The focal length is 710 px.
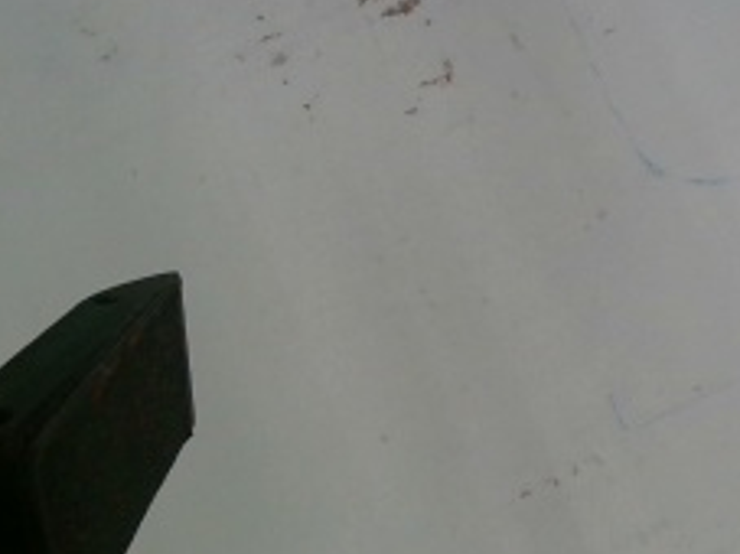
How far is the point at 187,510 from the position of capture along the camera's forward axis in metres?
0.270

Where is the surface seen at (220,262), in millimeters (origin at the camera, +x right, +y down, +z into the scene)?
(-58, -6, 280)

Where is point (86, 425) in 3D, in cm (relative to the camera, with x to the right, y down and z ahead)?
(-2.8, 1.5, 7.2)

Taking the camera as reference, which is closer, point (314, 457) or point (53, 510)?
point (53, 510)

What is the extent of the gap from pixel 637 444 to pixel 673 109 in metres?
0.135

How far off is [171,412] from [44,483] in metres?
0.030

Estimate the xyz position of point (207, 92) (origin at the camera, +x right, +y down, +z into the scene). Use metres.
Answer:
(-0.065, -0.074, 0.287)

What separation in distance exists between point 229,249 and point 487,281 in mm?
101

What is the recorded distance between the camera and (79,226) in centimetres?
28.3

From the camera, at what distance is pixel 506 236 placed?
0.906 ft

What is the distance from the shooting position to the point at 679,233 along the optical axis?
27.4 cm

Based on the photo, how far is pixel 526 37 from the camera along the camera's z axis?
28.4 centimetres

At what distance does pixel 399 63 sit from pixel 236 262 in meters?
0.103

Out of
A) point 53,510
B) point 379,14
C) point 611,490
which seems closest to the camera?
point 53,510

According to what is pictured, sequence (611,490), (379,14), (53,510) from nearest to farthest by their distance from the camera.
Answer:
(53,510) < (611,490) < (379,14)

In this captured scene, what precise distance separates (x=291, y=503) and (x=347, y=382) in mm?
49

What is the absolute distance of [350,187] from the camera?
0.920ft

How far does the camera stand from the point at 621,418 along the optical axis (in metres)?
0.267

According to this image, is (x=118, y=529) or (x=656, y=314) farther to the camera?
(x=656, y=314)

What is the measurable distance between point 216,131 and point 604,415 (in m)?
0.188

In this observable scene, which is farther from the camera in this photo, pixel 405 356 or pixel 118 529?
pixel 405 356

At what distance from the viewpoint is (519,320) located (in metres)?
0.273

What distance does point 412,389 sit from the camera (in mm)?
272
